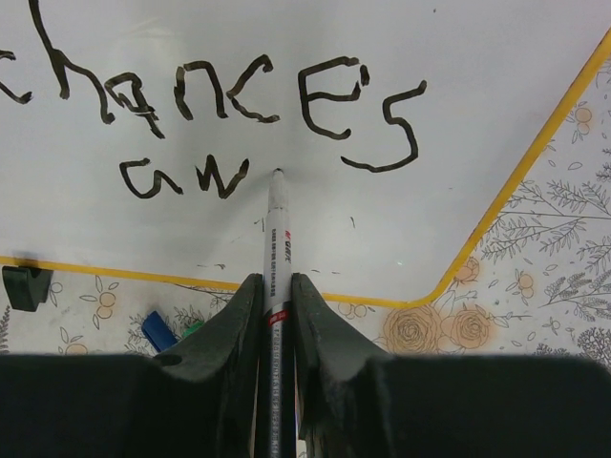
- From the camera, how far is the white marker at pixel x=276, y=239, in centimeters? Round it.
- Depth: 15 cm.
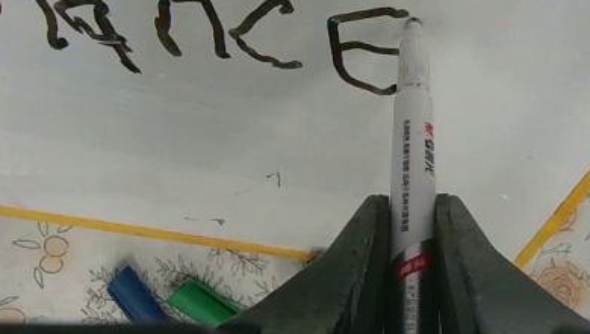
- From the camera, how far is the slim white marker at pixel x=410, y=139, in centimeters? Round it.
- Depth: 14 cm.
